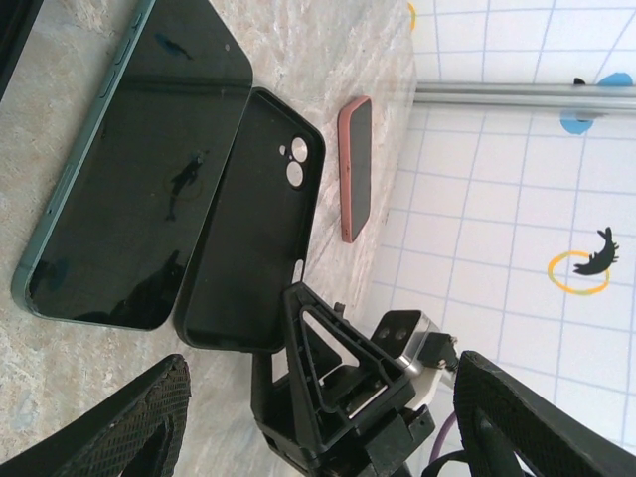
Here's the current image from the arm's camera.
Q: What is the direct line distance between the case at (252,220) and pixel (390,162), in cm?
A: 39.6 centimetres
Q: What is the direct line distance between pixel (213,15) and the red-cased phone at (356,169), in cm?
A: 24.7 centimetres
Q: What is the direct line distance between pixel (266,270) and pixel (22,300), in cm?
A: 14.1 centimetres
